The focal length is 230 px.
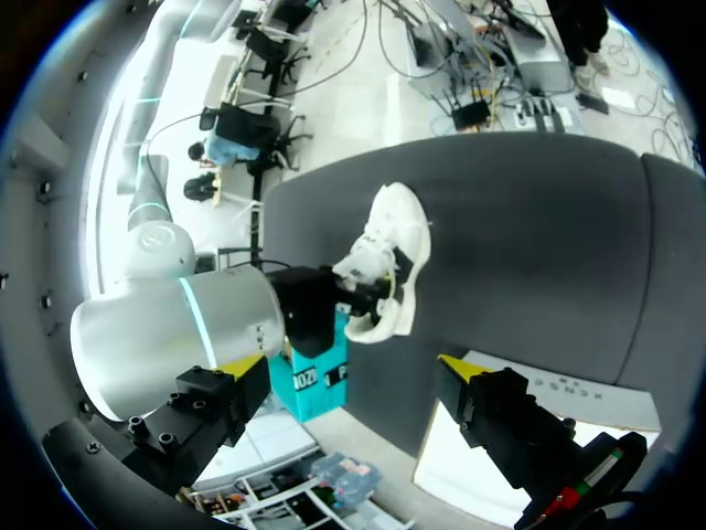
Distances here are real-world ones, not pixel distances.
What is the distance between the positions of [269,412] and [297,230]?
10.735 feet

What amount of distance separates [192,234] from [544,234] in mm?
3315

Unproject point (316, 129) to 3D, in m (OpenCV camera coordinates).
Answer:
(-0.374, -1.366, 1.925)

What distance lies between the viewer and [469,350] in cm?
34.3

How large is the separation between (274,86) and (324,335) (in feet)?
13.55

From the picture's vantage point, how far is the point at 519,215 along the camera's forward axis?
26.9 cm

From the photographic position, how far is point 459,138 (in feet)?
1.05

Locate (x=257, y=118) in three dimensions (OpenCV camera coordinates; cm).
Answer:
(-93.7, -147.4, 175.0)

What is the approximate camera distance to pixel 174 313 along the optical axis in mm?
127

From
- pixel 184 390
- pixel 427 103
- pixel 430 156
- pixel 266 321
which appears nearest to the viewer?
pixel 184 390

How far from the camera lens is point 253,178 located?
9.515 feet

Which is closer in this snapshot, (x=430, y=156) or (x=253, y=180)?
(x=430, y=156)

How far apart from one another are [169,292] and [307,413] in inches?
20.68

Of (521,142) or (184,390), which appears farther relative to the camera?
(521,142)

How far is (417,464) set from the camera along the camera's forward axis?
31.0 cm

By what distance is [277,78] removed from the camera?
2.65m

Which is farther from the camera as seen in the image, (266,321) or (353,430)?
(353,430)

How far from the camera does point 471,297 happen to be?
1.110 feet

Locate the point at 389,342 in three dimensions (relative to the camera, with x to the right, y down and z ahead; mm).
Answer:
(75, 152, 478)

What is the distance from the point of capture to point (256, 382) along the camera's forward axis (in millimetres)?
97

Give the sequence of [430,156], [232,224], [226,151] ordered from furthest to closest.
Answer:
[232,224] > [226,151] > [430,156]

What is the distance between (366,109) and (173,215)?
8.586ft

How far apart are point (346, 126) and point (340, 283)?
1.77m
